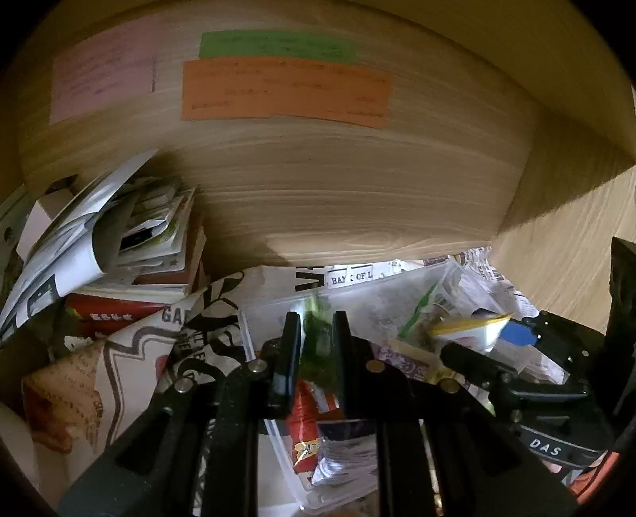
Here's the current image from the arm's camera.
What's the depth to the spot at <497, 194>?
approx. 33 centimeters
how far past the spot at <261, 143> is the spot at <517, 178>, depth-wise
approx. 10 centimeters
Order the spot at <487, 186> and the spot at <279, 108> by distance to the camera: which is closest?
the spot at <279, 108>
Depth of the spot at <303, 96> from the viewer?
approx. 19 centimeters
Q: distance between the spot at <261, 143> and the spot at <303, 96>?
approx. 6 centimeters
